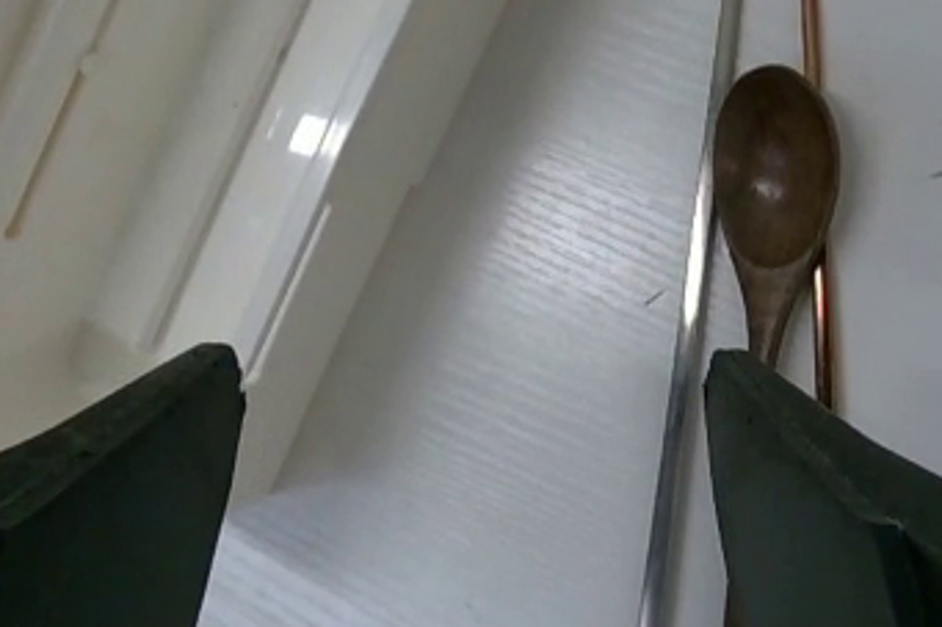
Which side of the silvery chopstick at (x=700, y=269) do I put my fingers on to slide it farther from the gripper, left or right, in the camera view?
Left
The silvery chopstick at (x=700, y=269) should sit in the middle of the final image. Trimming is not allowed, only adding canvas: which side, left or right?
Right
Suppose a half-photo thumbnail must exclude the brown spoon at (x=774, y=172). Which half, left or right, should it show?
Left
